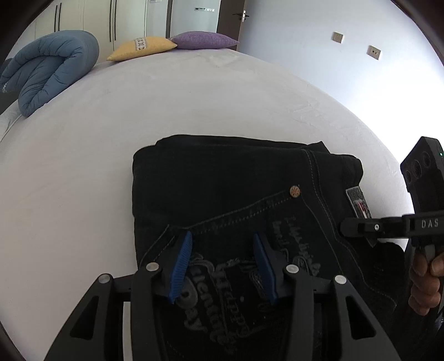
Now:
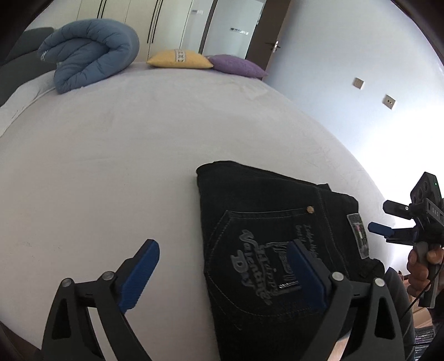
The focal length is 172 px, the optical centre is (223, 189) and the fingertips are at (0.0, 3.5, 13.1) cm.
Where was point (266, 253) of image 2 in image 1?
[228, 276]
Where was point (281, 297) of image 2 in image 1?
[253, 337]
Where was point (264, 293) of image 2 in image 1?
[224, 336]
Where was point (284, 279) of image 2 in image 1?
[260, 311]
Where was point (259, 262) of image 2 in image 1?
[216, 289]
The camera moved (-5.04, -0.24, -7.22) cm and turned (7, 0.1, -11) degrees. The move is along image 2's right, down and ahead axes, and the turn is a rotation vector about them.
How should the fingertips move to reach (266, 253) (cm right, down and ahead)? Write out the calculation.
Match in image 1: (228, 276)
Lens distortion: too large to triangulate
Depth by eye: about 15.5 cm
Right of the camera: about 4.2 cm
Down from the camera: about 6.3 cm
From the fingertips = (right, down, depth) - fingertips = (4.2, 6.3, 15.5) - (0.0, 3.5, 13.1) = (4.2, 2.8, 2.4) cm
Between the fingers? no
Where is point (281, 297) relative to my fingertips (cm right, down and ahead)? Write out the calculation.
Match in image 1: (253, 337)
Lens distortion: too large to triangulate
Depth by eye: about 12.6 cm
Right of the camera: about 5.3 cm
Down from the camera: about 9.7 cm
From the fingertips = (right, down, depth) - fingertips = (5.3, 9.7, 12.6) - (0.0, 3.5, 13.1) = (5.3, 6.2, -0.5) cm
Between the fingers? no
